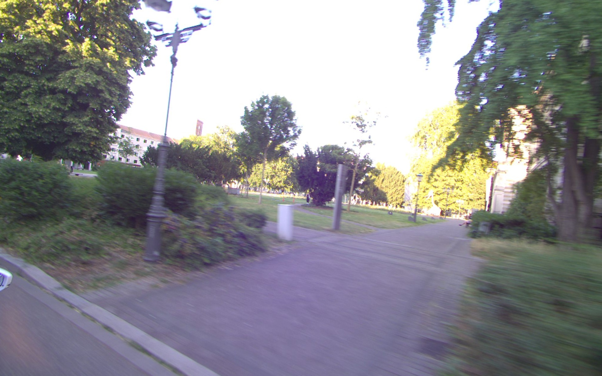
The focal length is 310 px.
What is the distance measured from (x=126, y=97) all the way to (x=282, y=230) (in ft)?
76.3

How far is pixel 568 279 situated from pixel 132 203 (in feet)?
19.7

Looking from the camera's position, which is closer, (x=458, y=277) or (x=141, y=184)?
(x=141, y=184)

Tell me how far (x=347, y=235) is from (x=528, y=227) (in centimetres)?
854

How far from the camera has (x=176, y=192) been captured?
233 inches

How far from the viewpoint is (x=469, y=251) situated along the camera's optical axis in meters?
9.97

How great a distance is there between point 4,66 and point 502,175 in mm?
55995

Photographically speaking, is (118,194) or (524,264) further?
(118,194)

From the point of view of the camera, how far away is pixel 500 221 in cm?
1428

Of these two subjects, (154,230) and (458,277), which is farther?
(458,277)

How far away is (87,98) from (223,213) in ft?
70.4

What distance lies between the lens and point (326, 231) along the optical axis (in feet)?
35.1

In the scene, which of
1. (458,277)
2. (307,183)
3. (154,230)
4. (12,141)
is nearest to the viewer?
(154,230)

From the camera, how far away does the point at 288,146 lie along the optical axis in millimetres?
21803

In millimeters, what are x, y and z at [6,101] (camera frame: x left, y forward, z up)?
(19124, 19983, 5924)

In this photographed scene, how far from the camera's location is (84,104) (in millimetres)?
21722

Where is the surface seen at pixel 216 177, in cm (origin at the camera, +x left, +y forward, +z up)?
(995, 3573, 214)

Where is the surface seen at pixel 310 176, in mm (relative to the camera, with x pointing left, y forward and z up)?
(-705, 28146, 1753)

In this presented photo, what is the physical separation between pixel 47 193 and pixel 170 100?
9.56ft

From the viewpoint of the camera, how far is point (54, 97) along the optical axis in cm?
2080

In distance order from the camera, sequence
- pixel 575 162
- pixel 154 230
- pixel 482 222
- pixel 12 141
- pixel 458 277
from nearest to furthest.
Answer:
pixel 154 230 < pixel 458 277 < pixel 575 162 < pixel 482 222 < pixel 12 141

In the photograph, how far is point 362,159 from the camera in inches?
1029

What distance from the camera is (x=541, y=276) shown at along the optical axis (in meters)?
2.86
